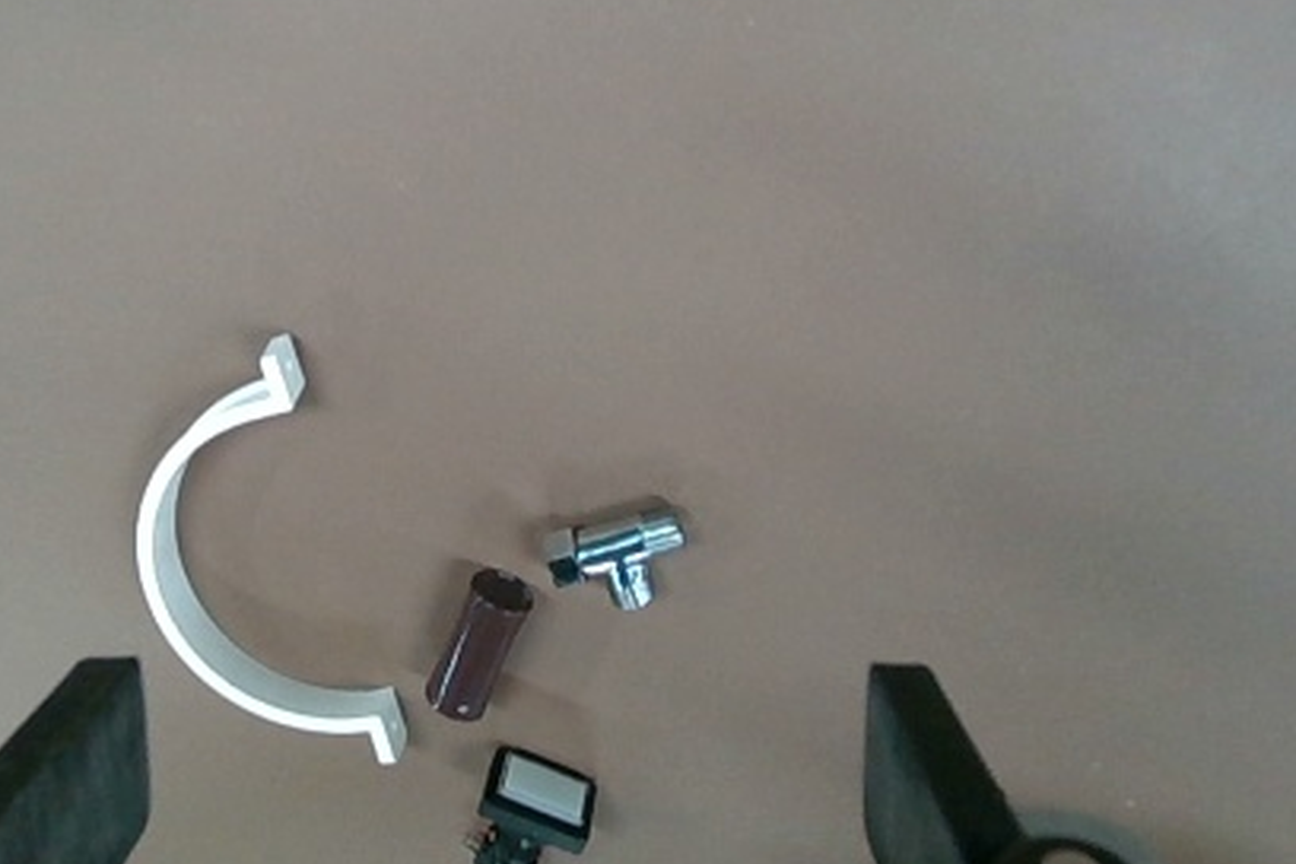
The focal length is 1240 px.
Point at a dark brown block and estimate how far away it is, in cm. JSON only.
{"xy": [481, 646], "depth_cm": 53.0}
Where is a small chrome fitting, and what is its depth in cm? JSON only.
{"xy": [621, 551], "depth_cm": 52.1}
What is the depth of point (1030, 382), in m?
0.507
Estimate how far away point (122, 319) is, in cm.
53.1
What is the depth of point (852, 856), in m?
0.571
